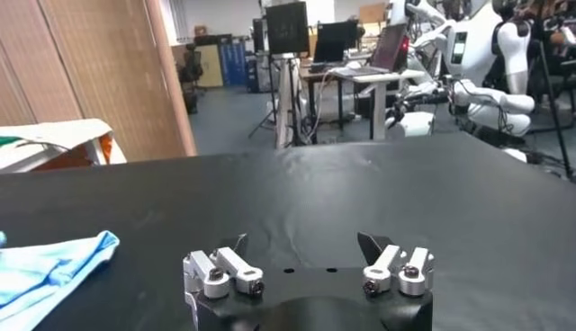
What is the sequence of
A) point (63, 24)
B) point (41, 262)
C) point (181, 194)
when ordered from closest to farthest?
point (41, 262), point (181, 194), point (63, 24)

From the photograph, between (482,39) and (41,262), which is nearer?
(41,262)

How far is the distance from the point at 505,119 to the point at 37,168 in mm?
2202

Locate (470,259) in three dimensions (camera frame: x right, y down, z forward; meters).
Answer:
(0.185, 0.096, 0.302)

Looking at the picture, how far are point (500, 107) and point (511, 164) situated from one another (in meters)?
1.213

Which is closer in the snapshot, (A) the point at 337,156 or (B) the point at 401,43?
(A) the point at 337,156

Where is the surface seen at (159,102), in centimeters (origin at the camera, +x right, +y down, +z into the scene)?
(-83.6, -40.3, 186.3)

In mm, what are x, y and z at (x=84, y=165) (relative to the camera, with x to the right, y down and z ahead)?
(-865, -6, 1219)

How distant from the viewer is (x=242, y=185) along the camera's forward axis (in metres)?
0.518

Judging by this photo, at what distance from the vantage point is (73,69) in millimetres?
1628

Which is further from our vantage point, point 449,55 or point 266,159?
point 449,55

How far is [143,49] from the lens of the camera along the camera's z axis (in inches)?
67.50

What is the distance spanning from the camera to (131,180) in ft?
1.928

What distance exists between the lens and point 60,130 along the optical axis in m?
1.073

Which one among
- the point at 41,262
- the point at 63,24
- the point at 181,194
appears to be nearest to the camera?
the point at 41,262

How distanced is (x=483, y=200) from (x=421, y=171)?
119mm

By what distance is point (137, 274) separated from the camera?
32.4cm

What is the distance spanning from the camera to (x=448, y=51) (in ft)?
5.832

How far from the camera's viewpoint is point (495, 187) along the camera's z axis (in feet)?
1.426

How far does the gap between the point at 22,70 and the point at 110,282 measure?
1.911 meters

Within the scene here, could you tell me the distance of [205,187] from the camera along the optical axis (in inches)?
20.61

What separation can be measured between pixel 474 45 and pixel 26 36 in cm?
240.1

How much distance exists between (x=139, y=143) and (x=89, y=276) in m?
1.750
